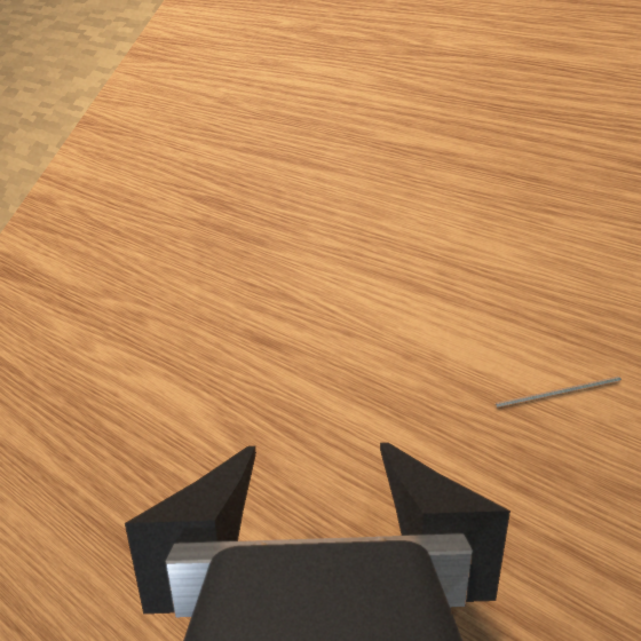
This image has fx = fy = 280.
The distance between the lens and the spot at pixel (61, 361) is 26.3 cm.
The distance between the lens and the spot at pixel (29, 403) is 25.7 cm.
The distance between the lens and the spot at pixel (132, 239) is 28.4 cm.
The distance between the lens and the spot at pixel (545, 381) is 19.3 cm.
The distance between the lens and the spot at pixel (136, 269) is 27.4 cm.
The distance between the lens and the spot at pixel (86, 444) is 23.8 cm.
